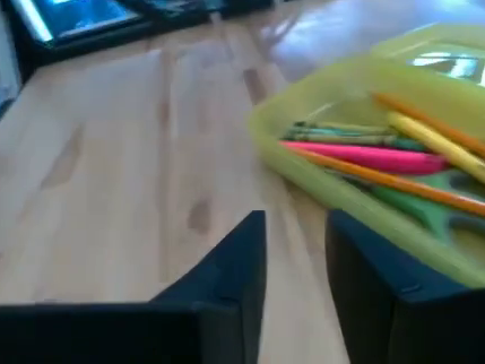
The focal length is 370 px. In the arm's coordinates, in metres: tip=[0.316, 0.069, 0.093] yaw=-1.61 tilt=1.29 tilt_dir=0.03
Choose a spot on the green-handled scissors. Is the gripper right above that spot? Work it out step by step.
Green-handled scissors: pixel (478, 228)
Where the gripper would land: below the image
Offset right in the image ≈ 0.096 m
Offset up in the image ≈ 0.073 m
Image right, in the arm's axes = (cos(yaw), sin(yaw)) = (cos(-1.61), sin(-1.61)) = (-0.039, -0.999)
Image up, in the arm's axes = (-sin(yaw), cos(yaw)) = (0.999, -0.039)
Move = offset right × image right + offset up × image up = 0.096 × (-0.039, -0.999) + 0.073 × (0.999, -0.039) = (0.069, -0.099) m
New position = tip + move = (0.316, 0.069) + (0.069, -0.099) = (0.385, -0.030) m
Distance to move = √(0.069² + (-0.099)²) = 0.121 m
Lined up (within 0.02 m)? 0.121 ≥ 0.02, so no
